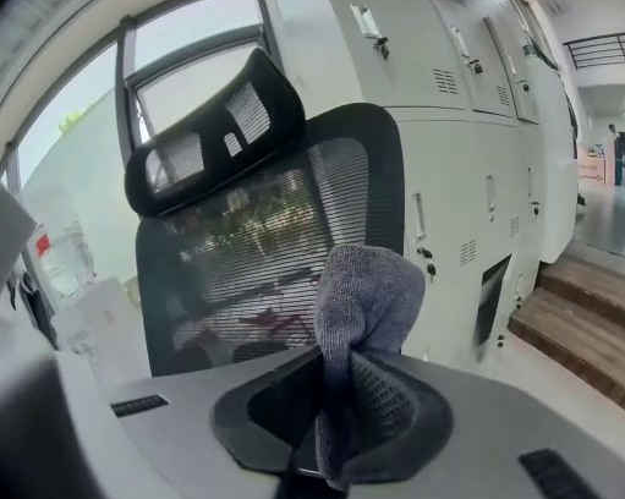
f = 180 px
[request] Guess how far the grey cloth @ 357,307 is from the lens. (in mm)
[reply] 95
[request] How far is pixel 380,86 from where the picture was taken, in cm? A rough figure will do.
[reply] 28
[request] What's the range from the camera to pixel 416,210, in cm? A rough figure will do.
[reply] 36
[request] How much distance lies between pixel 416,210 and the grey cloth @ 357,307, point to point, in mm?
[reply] 347
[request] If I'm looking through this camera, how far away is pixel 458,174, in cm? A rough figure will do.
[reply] 35
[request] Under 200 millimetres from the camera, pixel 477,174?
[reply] No.
